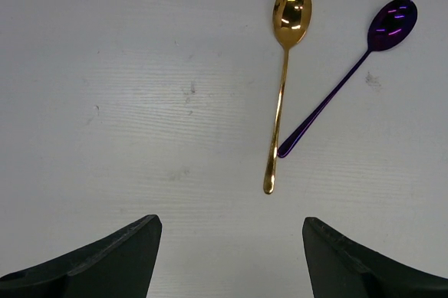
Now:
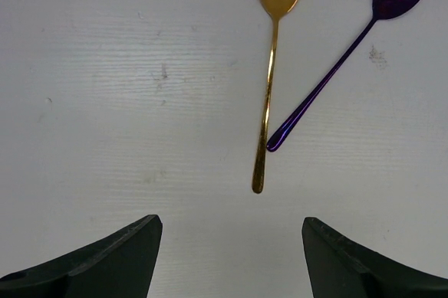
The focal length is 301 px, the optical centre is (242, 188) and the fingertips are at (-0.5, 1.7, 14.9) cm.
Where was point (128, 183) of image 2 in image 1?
[156, 180]
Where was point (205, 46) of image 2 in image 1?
[227, 68]
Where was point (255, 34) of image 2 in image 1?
[269, 60]
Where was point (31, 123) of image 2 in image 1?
[80, 126]
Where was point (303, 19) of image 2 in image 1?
[309, 49]
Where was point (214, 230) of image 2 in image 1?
[228, 227]
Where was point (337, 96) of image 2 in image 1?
[338, 112]
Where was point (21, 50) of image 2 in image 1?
[80, 67]
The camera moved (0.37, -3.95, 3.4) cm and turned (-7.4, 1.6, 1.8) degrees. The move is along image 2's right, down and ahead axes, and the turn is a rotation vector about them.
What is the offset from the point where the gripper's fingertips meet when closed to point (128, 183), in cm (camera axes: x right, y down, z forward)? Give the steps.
Match in image 1: (156, 180)
Lens distortion: small
With the camera's turn undone = (156, 180) rotated by (7.4, -1.6, -1.8) degrees = (145, 143)
Shift in y = 143 - 183 = -40 px
Pixels from centre = 143 - 188 = -45 px
Depth = (focal length · move down - pixels from centre · move ahead) / shift = (301 · (-3.95) - (-45) · 3.4) / (-40) = (-1188.95 - (-153)) / (-40) = -1035.95 / (-40) = 25.9 cm
Right of the camera = (x - centre x) · depth / focal length = (128 - 242) · 25.9 / 301 = -9.8 cm
Down from the camera = (y - centre y) · depth / focal length = (183 - 188) · 25.9 / 301 = -0.4 cm
Offset = (right, down, depth) - fingertips = (-9.8, -0.4, 25.9) - (-0.5, 1.7, 14.9) = (-9.3, -2.1, 11.0) cm
Between the fingers? no
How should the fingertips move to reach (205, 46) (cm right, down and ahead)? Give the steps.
Match in image 1: (227, 68)
Lens distortion: small
With the camera's turn undone = (227, 68) rotated by (7.4, -1.6, -1.8) degrees = (213, 21)
Shift in y = 21 - 46 = -25 px
Pixels from centre = 21 - 188 = -167 px
Depth = (focal length · move down - pixels from centre · move ahead) / shift = (301 · (-3.95) - (-167) · 3.4) / (-25) = (-1188.95 - (-567.8)) / (-25) = -621.15 / (-25) = 24.8 cm
Right of the camera ≈ -3.1 cm
Down from the camera ≈ -11.9 cm
Offset = (right, down, depth) - fingertips = (-3.1, -11.9, 24.8) - (-0.5, 1.7, 14.9) = (-2.6, -13.6, 9.9) cm
Between the fingers? no
